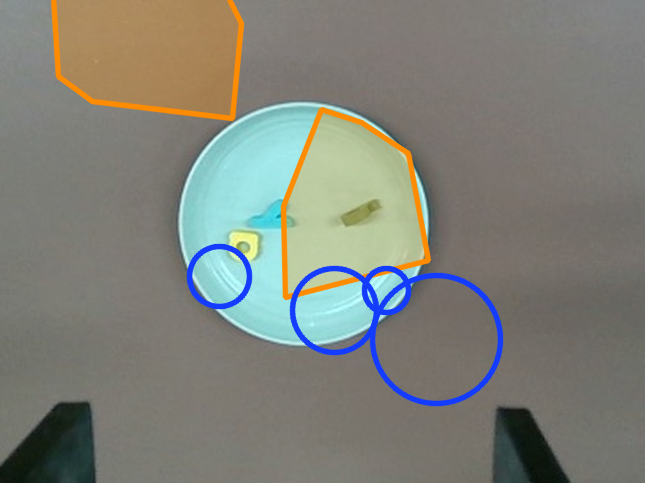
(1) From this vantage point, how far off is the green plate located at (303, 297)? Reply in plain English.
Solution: From the lens, the green plate located at (303, 297) is about 58.2 centimeters away.
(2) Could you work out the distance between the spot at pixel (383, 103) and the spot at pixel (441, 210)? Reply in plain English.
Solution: The segment joining the spot at pixel (383, 103) and the spot at pixel (441, 210) has a length of 10.1 centimeters.
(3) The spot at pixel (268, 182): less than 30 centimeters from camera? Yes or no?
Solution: no
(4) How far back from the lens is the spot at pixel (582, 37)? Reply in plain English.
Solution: The camera is separated from the spot at pixel (582, 37) by 52.5 centimeters.
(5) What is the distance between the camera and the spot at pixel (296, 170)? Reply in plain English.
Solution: The estimated depth of the spot at pixel (296, 170) from the camera is 55.4 centimeters.
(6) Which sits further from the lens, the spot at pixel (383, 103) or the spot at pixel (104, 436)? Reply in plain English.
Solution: Of the spot at pixel (104, 436) and the spot at pixel (383, 103), the one sitting further away is the spot at pixel (104, 436).
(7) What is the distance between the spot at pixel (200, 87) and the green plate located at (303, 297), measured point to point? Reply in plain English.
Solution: Measured in 3D, the distance from the spot at pixel (200, 87) to the green plate located at (303, 297) is 19.3 centimeters.
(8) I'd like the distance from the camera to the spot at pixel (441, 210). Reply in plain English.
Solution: The distance between the lens and the spot at pixel (441, 210) is 56.4 centimeters.
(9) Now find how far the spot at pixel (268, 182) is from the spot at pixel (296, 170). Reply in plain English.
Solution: The spot at pixel (296, 170) and the spot at pixel (268, 182) are 2.5 centimeters apart.
